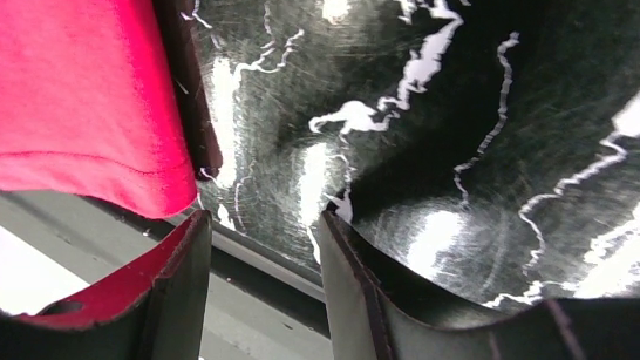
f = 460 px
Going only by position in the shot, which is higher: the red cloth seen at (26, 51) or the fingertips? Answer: the red cloth seen at (26, 51)
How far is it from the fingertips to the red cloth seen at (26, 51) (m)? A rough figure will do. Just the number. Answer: 0.09
